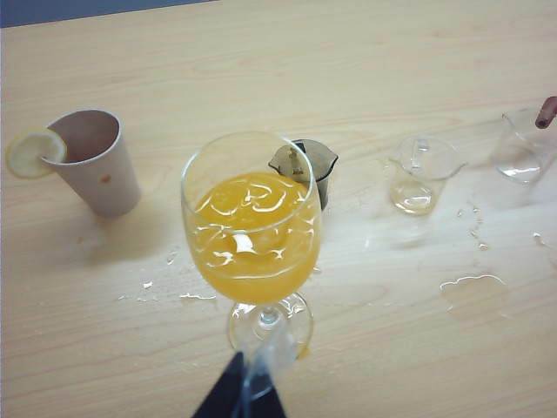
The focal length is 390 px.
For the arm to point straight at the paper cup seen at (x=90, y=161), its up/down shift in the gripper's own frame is 5 cm down.
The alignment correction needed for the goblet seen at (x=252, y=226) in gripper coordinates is 1 cm left and 3 cm down.
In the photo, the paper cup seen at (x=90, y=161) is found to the left of the gripper.
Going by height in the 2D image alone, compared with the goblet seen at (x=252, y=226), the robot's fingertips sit lower.
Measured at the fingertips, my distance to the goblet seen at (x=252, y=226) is 12 cm.
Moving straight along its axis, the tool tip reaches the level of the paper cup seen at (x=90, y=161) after 26 cm.
